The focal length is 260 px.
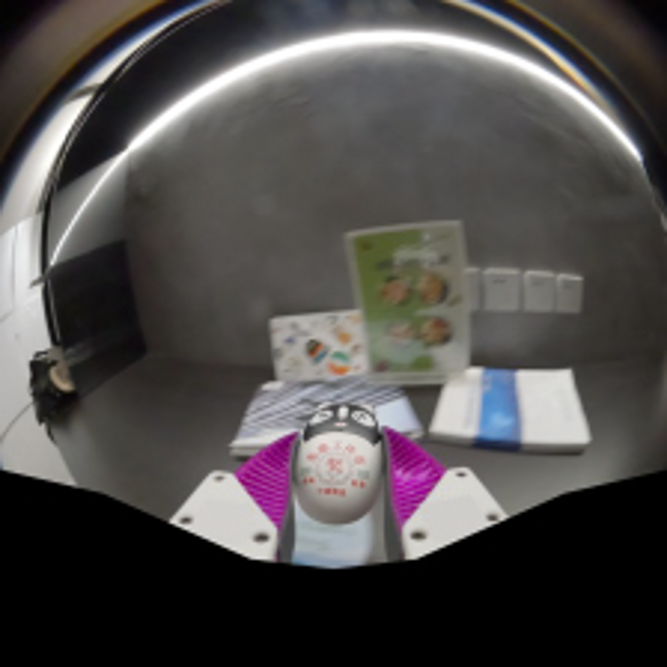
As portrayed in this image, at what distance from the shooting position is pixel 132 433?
418 mm

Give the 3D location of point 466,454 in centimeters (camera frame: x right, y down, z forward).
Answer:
(19.9, 18.3, 32.4)

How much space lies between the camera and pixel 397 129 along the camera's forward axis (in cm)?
42.2

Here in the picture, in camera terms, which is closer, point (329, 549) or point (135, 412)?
point (329, 549)

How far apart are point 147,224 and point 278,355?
71.0 centimetres

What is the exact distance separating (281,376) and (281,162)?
1.704 ft

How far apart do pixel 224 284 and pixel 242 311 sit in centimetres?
9.2

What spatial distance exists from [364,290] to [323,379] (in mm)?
225

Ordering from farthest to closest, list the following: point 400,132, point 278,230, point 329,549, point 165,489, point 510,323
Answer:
1. point 278,230
2. point 510,323
3. point 400,132
4. point 165,489
5. point 329,549

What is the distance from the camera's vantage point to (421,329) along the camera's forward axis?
0.481m

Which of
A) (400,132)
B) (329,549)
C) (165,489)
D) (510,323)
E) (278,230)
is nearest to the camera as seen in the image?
(329,549)

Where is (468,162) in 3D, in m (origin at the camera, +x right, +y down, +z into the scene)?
(0.286, -0.361, 0.404)

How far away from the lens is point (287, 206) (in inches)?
21.71

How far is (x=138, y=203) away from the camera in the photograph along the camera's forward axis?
0.683 m

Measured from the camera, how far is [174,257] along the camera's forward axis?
696 mm

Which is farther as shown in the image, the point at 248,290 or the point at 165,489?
the point at 248,290

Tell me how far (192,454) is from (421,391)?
1.506 ft

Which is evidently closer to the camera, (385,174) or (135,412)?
(385,174)

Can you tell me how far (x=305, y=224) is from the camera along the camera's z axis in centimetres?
55.5

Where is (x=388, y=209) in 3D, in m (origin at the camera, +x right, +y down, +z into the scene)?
(0.114, -0.257, 0.495)

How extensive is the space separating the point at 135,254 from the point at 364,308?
0.911 metres

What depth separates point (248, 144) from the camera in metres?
0.518

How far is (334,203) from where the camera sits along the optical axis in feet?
1.710
